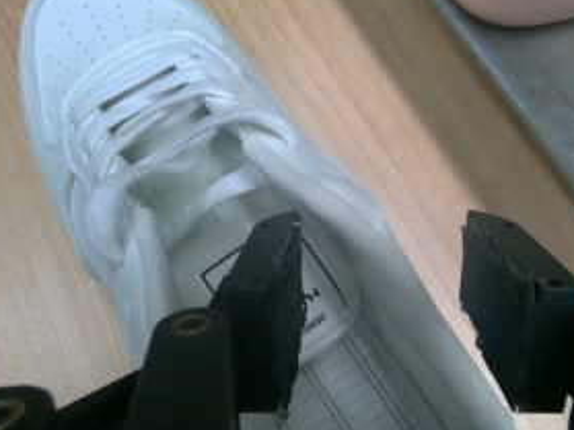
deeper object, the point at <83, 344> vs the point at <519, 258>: the point at <83, 344>
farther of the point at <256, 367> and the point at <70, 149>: the point at <70, 149>
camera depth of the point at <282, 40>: 244 mm
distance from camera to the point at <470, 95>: 222 mm
